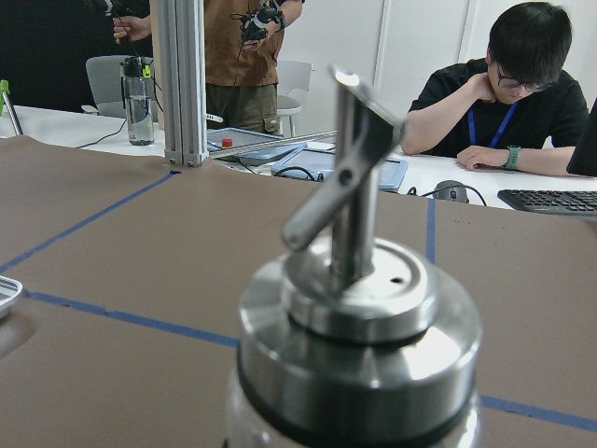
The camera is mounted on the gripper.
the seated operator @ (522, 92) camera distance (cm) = 105.7
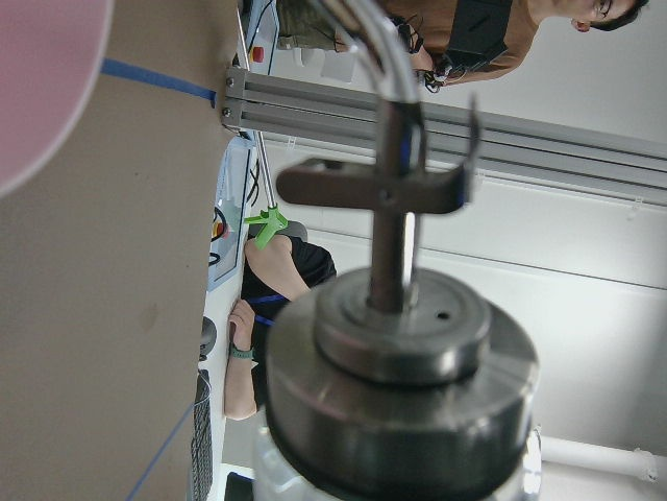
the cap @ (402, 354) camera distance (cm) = 13.6
